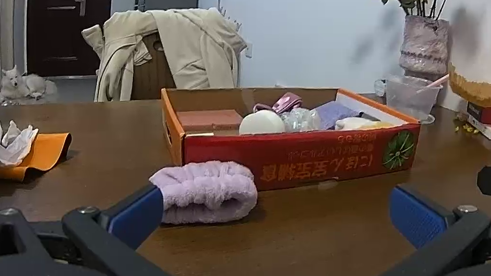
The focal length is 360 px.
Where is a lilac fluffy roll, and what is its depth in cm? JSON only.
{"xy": [205, 195], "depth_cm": 30.9}
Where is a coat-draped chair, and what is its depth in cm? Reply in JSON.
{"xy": [169, 56], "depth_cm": 122.7}
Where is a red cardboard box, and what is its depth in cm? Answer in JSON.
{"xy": [328, 162], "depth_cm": 42.4}
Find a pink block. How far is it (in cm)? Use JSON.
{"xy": [210, 119], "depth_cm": 53.3}
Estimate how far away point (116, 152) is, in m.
0.455
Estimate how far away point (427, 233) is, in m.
0.106
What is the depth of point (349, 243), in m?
0.313
